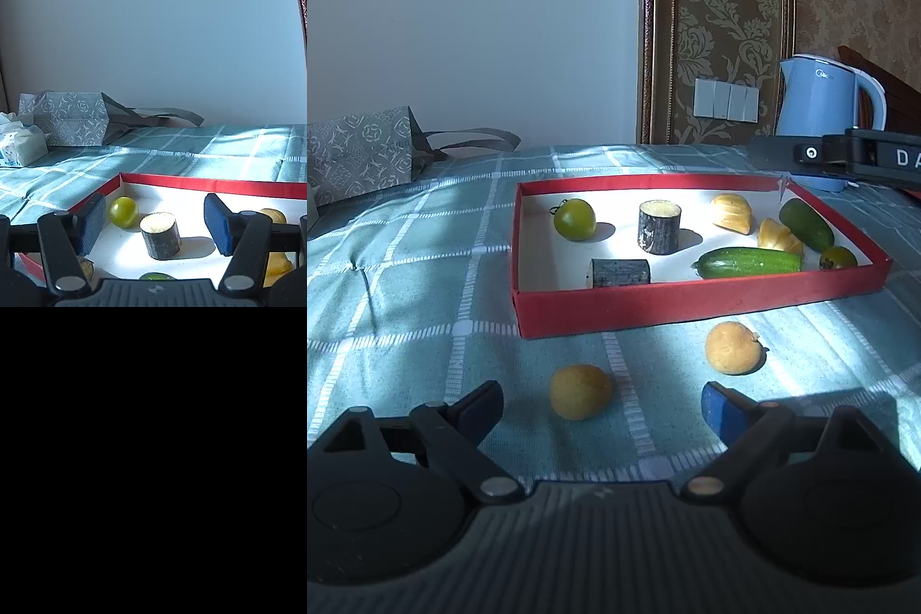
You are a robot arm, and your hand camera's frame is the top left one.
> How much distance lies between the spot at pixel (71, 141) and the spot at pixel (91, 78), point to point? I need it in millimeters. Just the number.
390
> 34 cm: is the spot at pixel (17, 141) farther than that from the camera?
yes
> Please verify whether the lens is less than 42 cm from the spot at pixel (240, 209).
yes
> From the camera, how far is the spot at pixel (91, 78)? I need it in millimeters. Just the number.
945
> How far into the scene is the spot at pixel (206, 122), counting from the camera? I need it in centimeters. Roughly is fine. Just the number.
79
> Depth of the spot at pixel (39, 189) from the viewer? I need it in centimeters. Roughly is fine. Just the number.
46
